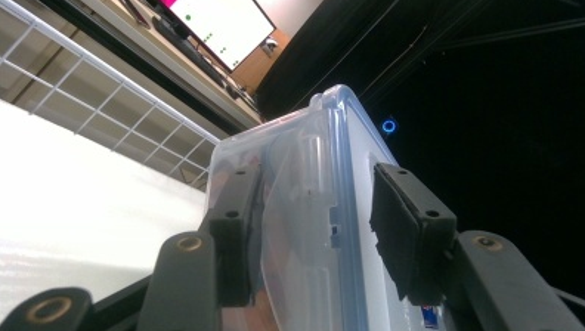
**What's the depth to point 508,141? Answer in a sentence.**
In camera coordinates, point 508,141 has a depth of 4.0 feet.

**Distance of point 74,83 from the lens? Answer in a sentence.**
The range from the camera to point 74,83 is 3.9 feet.

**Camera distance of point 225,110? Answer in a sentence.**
From the viewpoint of this photo, point 225,110 is 5.1 feet away.

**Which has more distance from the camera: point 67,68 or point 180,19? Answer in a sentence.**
In this photo, of point 180,19 and point 67,68, the more distant one is point 180,19.

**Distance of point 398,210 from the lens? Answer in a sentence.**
From the viewpoint of this photo, point 398,210 is 0.3 feet away.

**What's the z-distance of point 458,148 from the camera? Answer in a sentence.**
Point 458,148 sits 4.2 feet from the camera.

